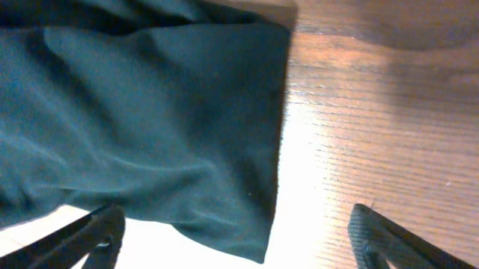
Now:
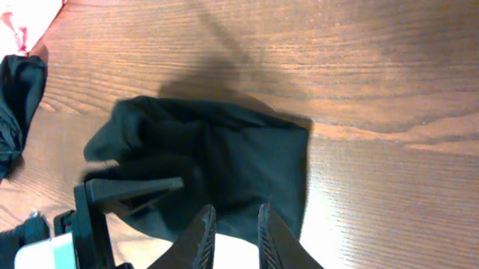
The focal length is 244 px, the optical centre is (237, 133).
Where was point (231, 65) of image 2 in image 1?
out of view
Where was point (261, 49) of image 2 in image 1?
out of view
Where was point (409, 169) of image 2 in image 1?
[445, 125]
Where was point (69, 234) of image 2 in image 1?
out of view
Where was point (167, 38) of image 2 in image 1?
out of view
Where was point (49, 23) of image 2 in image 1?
out of view
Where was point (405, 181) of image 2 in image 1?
[432, 145]
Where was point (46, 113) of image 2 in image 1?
out of view
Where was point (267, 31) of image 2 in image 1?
out of view
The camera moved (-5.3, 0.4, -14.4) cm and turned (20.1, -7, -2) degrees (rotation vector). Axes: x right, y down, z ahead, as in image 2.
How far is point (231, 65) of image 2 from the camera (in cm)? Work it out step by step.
In image 1: out of view, so can't triangulate
Depth by eye ~ 33.1 cm
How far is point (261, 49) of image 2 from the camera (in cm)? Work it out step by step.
In image 1: out of view, so can't triangulate
Depth by eye ~ 31.5 cm
